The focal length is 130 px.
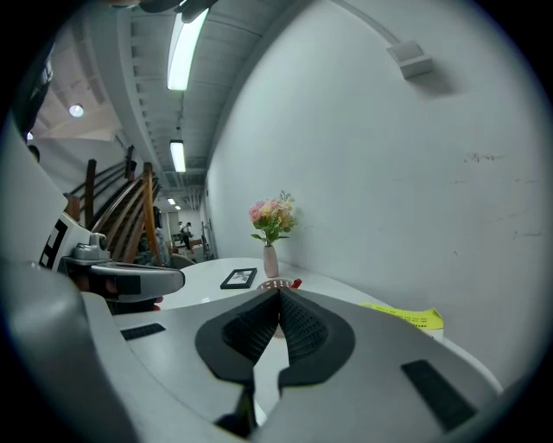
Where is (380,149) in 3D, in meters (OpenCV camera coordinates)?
(0.256, -0.179, 0.250)

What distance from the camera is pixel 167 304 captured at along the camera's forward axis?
12.62 inches

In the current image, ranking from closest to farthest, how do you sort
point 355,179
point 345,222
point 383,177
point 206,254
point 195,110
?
1. point 383,177
2. point 355,179
3. point 345,222
4. point 195,110
5. point 206,254

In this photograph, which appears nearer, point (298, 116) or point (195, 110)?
point (298, 116)

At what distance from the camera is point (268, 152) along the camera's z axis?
0.656 m

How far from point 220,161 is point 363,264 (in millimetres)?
1883

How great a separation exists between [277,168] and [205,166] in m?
3.442

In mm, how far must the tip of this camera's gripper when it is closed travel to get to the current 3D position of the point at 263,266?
565

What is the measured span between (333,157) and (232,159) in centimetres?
108.6

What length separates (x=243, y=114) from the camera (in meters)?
0.889

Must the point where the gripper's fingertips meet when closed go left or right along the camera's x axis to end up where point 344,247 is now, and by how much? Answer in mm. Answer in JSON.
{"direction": "right", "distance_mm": 215}

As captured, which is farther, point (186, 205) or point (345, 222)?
point (186, 205)

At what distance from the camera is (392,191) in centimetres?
24.8

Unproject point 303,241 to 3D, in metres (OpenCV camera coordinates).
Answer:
(0.107, 0.085, 0.527)

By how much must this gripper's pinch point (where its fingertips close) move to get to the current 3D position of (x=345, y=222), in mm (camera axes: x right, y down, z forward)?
(210, -48, 262)

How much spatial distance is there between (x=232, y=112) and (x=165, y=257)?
3519 millimetres

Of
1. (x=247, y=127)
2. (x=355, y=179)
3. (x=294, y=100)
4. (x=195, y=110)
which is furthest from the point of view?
(x=195, y=110)

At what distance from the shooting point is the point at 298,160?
19.26 inches

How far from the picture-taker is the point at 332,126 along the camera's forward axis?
344mm

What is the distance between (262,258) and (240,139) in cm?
96.1

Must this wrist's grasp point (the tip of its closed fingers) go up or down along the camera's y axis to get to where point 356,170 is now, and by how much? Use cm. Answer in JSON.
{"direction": "up", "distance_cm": 19.5}

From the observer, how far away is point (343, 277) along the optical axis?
38.7 centimetres

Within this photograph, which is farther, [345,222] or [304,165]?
[304,165]

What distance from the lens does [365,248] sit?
323 mm

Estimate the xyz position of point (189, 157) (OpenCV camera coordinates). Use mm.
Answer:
(-2129, -1551, 2614)

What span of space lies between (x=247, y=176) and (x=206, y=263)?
0.675m

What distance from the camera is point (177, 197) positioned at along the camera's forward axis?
392.4 centimetres
